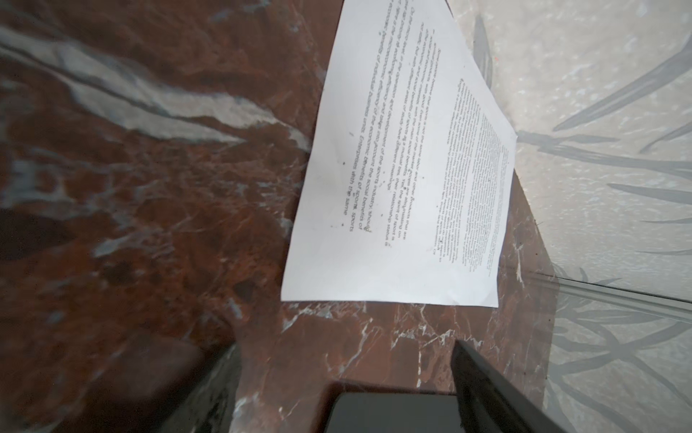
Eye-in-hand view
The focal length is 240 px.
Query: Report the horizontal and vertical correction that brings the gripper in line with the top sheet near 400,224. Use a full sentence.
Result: The gripper is lined up with the top sheet near 400,224 once it moves 39mm to the right and 9mm up.
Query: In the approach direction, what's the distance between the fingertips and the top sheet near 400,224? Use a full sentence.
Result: Depth-wise, along the approach, the top sheet near 400,224 lies in front of the fingers by 82mm.
